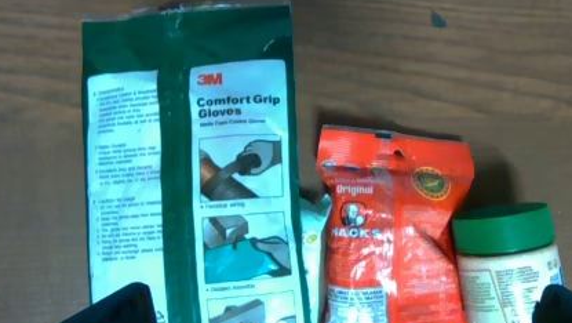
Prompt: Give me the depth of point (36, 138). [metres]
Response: About 0.307 metres.

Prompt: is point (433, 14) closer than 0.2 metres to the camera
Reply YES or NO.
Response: NO

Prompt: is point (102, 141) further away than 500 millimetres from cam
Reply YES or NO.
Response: NO

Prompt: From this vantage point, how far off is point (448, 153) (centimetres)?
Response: About 31.0 centimetres.

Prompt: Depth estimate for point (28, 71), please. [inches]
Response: Approximately 12.2 inches.

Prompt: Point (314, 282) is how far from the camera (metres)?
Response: About 0.284 metres.

